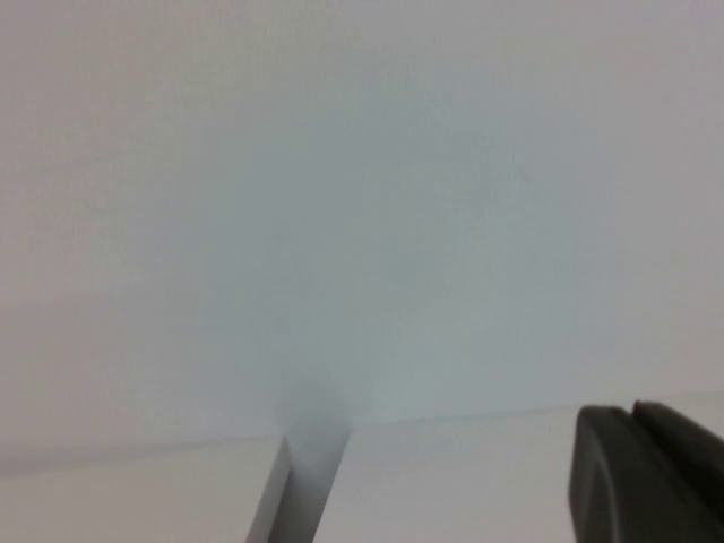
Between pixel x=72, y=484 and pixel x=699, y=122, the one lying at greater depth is pixel x=72, y=484.
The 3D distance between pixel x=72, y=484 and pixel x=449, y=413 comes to 0.363m.
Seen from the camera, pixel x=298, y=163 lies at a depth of 0.566m.
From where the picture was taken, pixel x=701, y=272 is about 0.540m away.
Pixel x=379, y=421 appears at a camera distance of 0.633m.
